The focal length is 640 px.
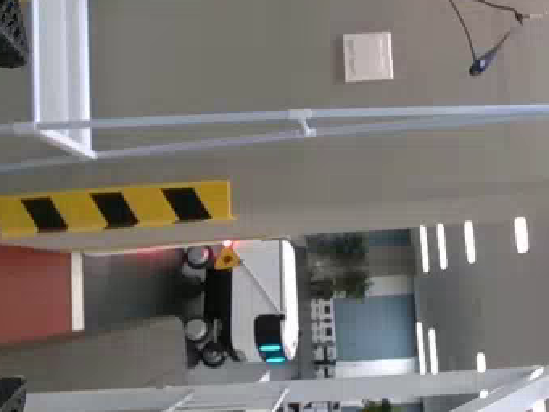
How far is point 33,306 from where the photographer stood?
7.169 ft

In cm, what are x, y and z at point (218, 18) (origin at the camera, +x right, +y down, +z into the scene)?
(-14.7, -48.9, 166.0)

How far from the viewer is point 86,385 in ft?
2.54

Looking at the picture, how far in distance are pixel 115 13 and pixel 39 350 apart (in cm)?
124.6

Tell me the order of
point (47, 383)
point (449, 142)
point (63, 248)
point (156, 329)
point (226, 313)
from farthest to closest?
point (226, 313), point (63, 248), point (449, 142), point (156, 329), point (47, 383)

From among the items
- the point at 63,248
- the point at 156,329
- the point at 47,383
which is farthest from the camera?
the point at 63,248

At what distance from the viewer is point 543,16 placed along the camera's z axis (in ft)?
5.03

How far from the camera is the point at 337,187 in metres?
1.54

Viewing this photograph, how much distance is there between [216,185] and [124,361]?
0.73 m

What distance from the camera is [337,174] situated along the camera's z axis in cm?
155.0

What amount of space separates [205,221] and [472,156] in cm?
67.9

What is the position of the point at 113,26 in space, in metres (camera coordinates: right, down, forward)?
(-0.430, -0.480, 1.702)

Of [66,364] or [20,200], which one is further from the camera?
[20,200]

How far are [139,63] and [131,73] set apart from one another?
33mm

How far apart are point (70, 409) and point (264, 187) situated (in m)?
1.09

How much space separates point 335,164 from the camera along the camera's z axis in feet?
5.10

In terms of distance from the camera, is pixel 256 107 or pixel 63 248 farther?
pixel 63 248

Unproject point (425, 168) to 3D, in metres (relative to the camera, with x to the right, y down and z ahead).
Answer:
(0.363, -0.090, 1.519)

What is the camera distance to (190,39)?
5.457 ft

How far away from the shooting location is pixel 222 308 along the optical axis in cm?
405.1

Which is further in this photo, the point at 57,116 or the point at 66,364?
the point at 57,116

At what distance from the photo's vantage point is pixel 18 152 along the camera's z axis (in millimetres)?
1683

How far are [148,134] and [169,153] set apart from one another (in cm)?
7.4
